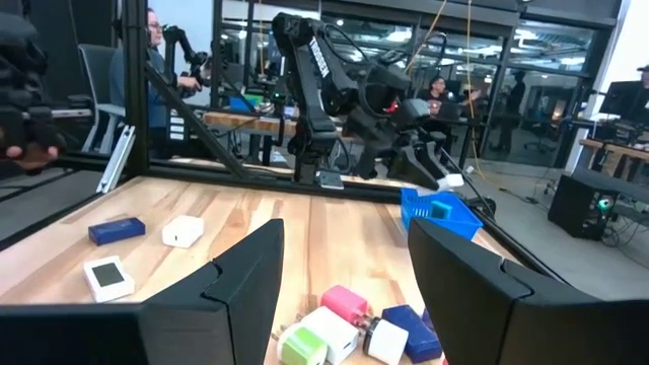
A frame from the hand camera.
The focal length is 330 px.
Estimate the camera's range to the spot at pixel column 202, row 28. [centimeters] 354.0 cm
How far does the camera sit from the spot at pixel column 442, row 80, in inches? 175.6 in
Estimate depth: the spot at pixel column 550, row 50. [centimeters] 476.0 cm
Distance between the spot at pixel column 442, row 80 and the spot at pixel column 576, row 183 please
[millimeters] 2125 mm
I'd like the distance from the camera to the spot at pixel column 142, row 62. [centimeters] 63.7 cm
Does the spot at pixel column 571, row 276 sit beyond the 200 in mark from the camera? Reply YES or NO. NO
